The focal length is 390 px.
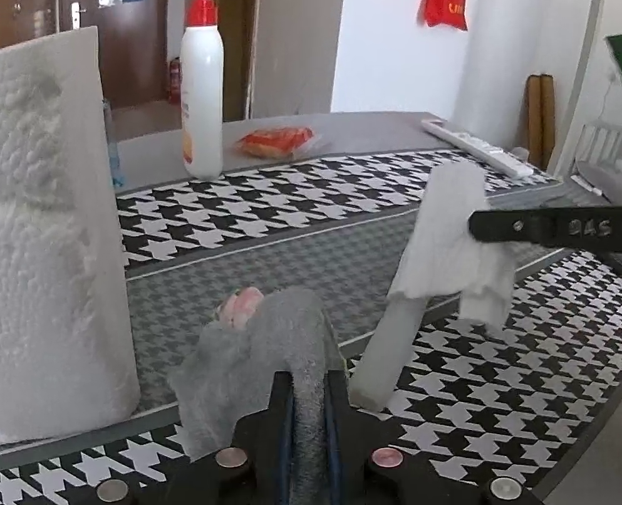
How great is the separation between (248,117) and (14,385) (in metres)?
2.170

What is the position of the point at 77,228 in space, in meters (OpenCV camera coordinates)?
(-0.072, -0.009, 0.104)

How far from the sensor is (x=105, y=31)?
2727 millimetres

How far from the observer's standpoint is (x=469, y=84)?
168.0cm

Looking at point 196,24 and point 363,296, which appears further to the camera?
point 196,24

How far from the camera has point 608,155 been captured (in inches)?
59.84

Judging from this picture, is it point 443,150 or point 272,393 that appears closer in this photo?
point 272,393

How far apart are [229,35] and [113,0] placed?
4.683 feet

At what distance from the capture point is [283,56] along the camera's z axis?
1.649 meters

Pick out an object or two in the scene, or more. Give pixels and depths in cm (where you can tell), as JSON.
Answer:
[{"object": "grey fleecy cloth", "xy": [279, 342], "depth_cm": 12.1}, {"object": "pink-patterned soft pack", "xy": [242, 307]}]

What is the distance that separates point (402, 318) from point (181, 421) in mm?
132

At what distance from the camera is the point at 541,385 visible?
19.3 centimetres

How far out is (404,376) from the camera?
195 mm

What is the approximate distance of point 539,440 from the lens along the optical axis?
0.530ft

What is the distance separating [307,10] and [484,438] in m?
1.646

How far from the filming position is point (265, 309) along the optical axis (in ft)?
0.438

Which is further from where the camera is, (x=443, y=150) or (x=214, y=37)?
(x=443, y=150)

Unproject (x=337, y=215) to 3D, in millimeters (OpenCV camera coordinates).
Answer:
(22, -31, 323)
